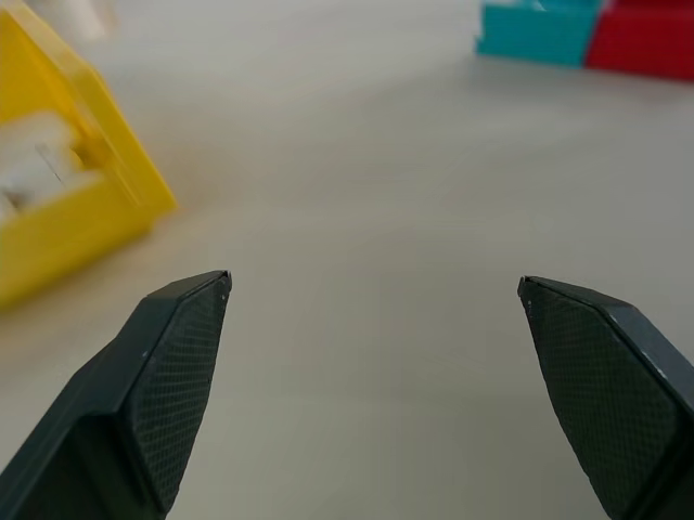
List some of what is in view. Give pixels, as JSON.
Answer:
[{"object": "bin", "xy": [64, 232]}]

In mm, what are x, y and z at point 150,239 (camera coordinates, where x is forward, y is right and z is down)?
(213, -98, -11)

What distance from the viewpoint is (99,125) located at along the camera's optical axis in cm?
18.2

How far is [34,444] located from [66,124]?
0.248 metres

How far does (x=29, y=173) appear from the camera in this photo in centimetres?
21.8

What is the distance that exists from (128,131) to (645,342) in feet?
0.663

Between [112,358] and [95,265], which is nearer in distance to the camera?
[112,358]

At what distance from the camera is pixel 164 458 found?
0.216 ft

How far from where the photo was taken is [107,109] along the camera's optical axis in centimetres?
18.2

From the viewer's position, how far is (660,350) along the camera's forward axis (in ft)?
0.211

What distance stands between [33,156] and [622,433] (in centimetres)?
27.6

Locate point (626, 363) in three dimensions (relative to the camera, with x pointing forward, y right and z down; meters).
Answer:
(0.065, 0.043, 0.016)

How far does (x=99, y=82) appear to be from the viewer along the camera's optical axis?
17.9 centimetres

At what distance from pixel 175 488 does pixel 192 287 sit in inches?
1.38

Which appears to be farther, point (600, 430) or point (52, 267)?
point (52, 267)

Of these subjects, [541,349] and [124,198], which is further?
[124,198]

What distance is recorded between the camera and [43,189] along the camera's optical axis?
0.218m

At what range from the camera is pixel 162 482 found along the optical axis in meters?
0.065
